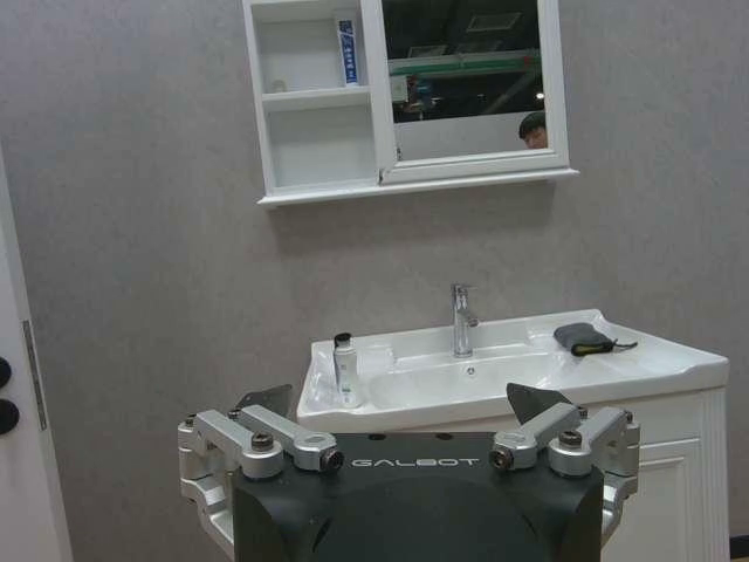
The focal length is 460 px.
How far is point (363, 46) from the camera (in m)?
1.082
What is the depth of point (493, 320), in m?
1.223
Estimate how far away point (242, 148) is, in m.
1.135
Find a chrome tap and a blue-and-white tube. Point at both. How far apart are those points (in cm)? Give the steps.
Chrome tap: at (462, 317), depth ≈ 113.4 cm
Blue-and-white tube: at (345, 50), depth ≈ 109.2 cm
Offset across the image ≈ 69.8 cm
Depth offset = 113.4 - 109.2 = 4.2 cm
Straight-line distance = √(offset across the image² + depth offset²) = √(69.8² + 4.2²) = 69.9 cm
